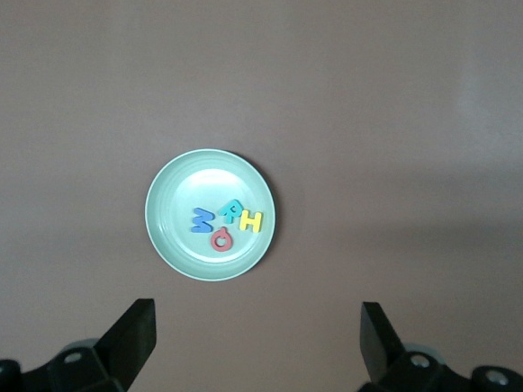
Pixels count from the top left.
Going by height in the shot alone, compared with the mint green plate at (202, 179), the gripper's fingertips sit lower.
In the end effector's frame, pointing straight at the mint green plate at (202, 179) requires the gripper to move up.
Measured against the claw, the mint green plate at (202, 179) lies left.
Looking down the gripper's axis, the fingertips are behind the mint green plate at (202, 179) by 37.9 centimetres.
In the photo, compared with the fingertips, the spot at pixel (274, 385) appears lower.
